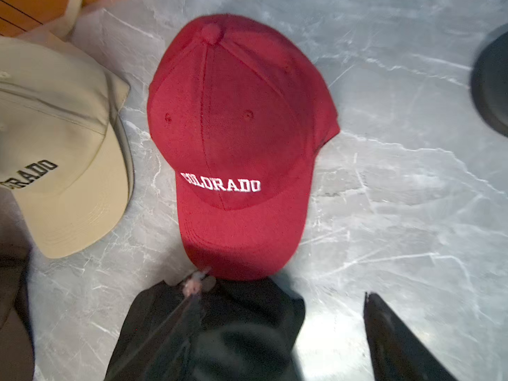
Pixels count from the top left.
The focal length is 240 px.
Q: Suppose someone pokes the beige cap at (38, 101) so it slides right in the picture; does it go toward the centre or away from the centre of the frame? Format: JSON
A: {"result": "toward the centre"}
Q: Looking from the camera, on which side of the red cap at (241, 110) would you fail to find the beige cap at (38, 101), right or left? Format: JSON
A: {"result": "right"}
